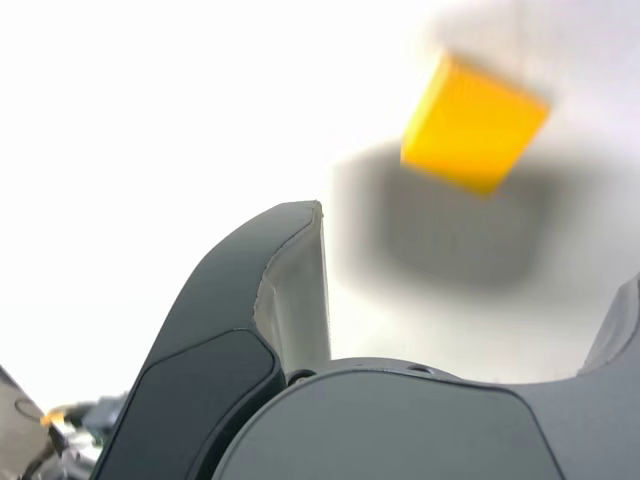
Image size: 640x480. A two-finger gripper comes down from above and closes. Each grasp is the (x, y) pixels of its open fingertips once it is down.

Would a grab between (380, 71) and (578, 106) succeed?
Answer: Yes

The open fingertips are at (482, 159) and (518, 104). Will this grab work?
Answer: No

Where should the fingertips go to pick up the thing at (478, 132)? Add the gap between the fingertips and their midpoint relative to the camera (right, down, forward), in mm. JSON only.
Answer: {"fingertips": [[418, 176], [521, 45]], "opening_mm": 68, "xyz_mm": [66, -55, 173]}

